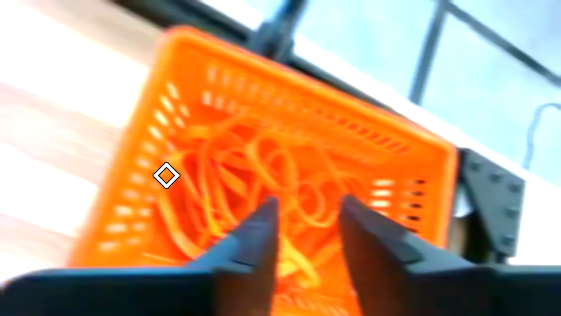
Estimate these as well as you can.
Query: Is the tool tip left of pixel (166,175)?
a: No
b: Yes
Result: a
